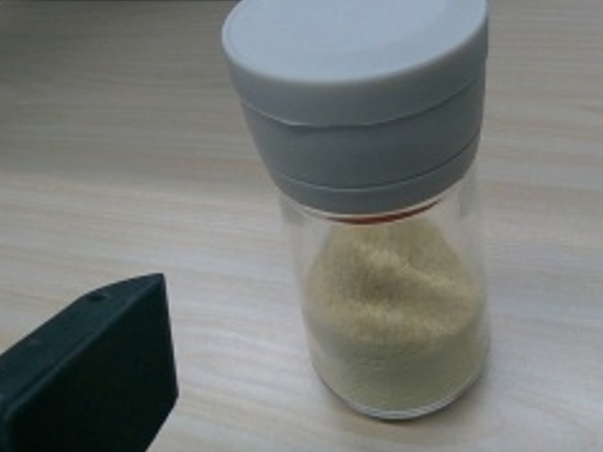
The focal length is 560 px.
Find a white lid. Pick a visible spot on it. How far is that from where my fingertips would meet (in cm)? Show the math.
Where the fingertips would meet: pixel (431, 285), depth ≈ 11.2 cm
White lid: pixel (356, 37), depth ≈ 10.9 cm
Ahead = object depth - fingertip depth = 10.9 - 11.2 = -0.3 cm
Right of the fingertips ≈ -1.5 cm
Down from the fingertips ≈ -4.9 cm
Distance = sqrt(ahead^2 + right^2 + down^2) = sqrt((-0.3)^2 + (-1.5)^2 + (-4.9)^2) = 5.1 cm
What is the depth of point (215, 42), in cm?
40.5
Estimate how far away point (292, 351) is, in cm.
22.0
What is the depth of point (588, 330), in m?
0.21
